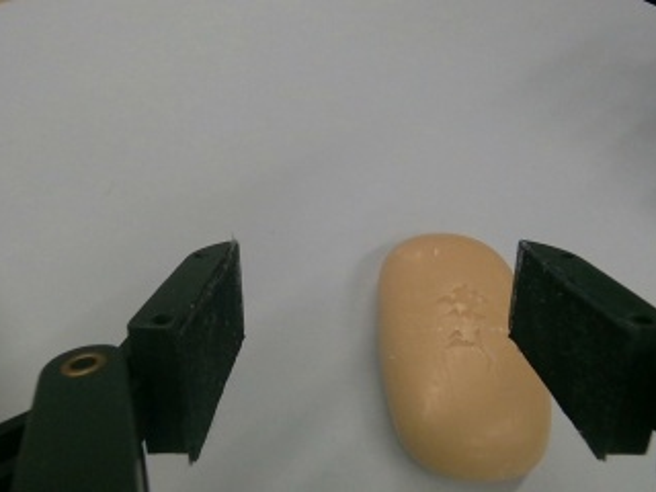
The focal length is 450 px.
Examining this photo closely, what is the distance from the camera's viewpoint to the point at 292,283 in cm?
18.6

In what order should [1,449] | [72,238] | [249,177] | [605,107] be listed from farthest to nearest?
1. [605,107]
2. [249,177]
3. [72,238]
4. [1,449]

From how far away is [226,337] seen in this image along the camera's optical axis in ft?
0.287

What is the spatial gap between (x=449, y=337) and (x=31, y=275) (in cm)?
16.7

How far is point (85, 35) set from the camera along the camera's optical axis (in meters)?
0.280

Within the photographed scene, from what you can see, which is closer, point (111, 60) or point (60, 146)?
point (60, 146)

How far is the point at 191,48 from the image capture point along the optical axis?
27.8 centimetres

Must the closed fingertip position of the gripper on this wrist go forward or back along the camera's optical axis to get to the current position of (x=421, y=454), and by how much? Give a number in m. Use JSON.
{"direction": "forward", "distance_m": 0.026}

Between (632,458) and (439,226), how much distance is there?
0.113 m

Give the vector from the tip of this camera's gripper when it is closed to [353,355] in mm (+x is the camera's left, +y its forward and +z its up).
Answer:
(0, 57, -34)

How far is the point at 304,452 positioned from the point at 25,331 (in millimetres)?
115

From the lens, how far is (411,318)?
156mm

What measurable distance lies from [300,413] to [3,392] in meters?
0.105

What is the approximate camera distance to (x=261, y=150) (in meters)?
0.230

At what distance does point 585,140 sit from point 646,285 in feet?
0.307

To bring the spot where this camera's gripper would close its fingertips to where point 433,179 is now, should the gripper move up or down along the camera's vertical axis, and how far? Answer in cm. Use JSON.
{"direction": "up", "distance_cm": 4.1}

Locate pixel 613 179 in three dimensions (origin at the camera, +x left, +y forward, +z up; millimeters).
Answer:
(-150, 231, 35)

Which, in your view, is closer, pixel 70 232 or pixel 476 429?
pixel 476 429

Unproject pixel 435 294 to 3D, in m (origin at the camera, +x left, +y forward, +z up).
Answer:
(-0.039, 0.161, -0.017)

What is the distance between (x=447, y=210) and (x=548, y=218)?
1.94 inches

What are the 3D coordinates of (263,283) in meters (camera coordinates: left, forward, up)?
(0.027, 0.186, -0.016)

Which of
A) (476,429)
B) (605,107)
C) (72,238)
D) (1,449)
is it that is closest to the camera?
(1,449)

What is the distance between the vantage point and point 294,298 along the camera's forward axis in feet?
0.598

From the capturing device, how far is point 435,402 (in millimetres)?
140

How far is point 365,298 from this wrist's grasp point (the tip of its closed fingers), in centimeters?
7.2

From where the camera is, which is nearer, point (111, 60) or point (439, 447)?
point (439, 447)

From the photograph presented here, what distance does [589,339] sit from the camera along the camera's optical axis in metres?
0.074
